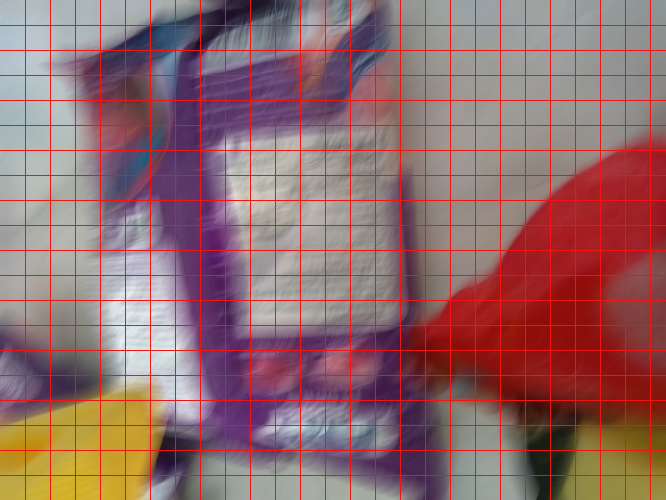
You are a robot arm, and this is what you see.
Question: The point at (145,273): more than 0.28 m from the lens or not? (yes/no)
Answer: no

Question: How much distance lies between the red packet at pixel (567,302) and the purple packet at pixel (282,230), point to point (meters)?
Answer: 0.080 m

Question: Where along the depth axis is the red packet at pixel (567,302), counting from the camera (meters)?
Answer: 0.062 m

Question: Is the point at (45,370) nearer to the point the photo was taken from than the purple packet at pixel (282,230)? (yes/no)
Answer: no

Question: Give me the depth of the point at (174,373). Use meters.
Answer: 0.141 m

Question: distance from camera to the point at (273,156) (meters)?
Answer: 0.117 m

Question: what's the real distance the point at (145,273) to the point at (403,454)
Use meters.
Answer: 0.103 m

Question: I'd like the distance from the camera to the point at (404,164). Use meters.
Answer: 0.130 m

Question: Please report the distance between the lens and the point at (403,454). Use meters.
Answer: 0.127 m

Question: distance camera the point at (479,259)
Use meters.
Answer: 0.124 m

